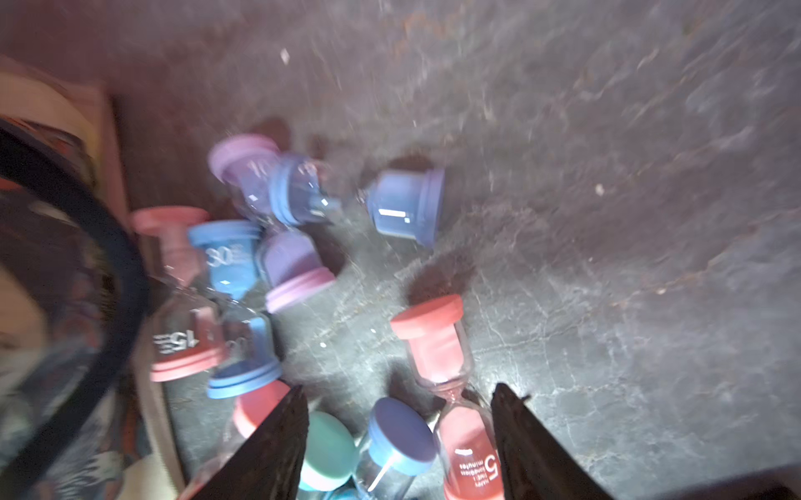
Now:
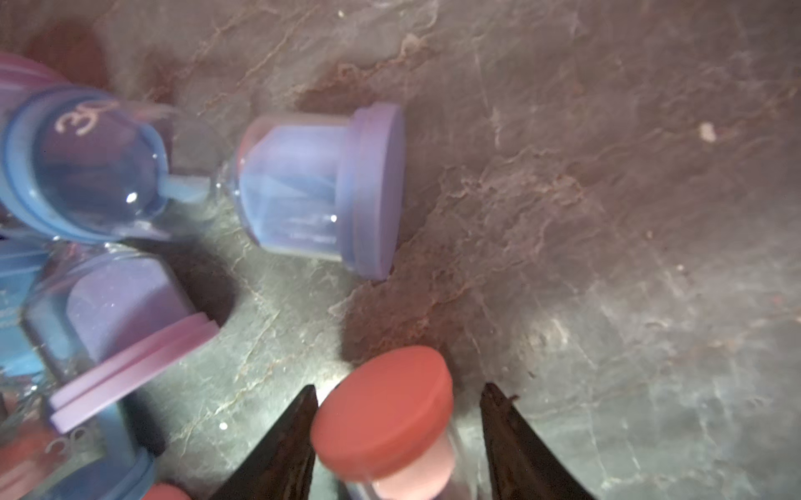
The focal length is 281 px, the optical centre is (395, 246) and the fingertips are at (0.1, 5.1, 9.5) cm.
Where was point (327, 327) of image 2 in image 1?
[392, 285]
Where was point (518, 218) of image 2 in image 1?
[502, 228]
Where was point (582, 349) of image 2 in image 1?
[538, 304]
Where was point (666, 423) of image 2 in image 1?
[589, 352]
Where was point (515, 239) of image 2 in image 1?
[500, 239]
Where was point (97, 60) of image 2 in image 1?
[286, 136]
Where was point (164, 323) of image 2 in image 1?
[313, 267]
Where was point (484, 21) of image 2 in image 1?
[485, 131]
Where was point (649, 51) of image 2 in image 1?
[567, 149]
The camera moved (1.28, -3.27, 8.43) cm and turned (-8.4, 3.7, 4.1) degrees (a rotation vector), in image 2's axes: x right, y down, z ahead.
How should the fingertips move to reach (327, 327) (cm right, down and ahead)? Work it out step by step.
Match in image 1: (392, 285)
Lens distortion: small
Without the rotation = (392, 285) rotated by (8.4, -3.7, -4.1) degrees = (375, 244)
Disparity in y = 244 - 327 = -83 px
Pixels from centre = 244 - 246 = -2 px
Depth = (focal length × move down - pixels from centre × move ahead) / disparity = (281 × (-3.27) - (-2) × 8.43) / (-83) = (-918.87 - (-16.86)) / (-83) = -902.01 / (-83) = 10.9 cm
Right of the camera ≈ -2.7 cm
Down from the camera ≈ 3.0 cm
From the fingertips = (right, down, depth) - fingertips = (-2.7, 3.0, 10.9) - (0.1, 5.1, 9.5) = (-2.8, -2.1, 1.4) cm
Between the fingers? no
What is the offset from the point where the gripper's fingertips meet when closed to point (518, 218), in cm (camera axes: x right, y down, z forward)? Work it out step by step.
Match in image 1: (502, 228)
Lens distortion: small
Without the rotation = (502, 228) rotated by (8.4, -3.7, -4.1) degrees = (481, 180)
Disparity in y = 180 - 218 = -38 px
Pixels from centre = 180 - 246 = -66 px
Depth = (focal length × move down - pixels from centre × move ahead) / disparity = (281 × (-3.27) - (-66) × 8.43) / (-38) = (-918.87 - (-556.38)) / (-38) = -362.49 / (-38) = 9.5 cm
Right of the camera = (x - centre x) × depth / focal length = (518 - 395) × 9.5 / 281 = 4.2 cm
Down from the camera = (y - centre y) × depth / focal length = (218 - 246) × 9.5 / 281 = -0.9 cm
From the fingertips = (right, down, depth) - fingertips = (4.2, -0.9, 9.5) - (0.1, 5.1, 9.5) = (4.1, -6.0, 0.0) cm
Between the fingers? no
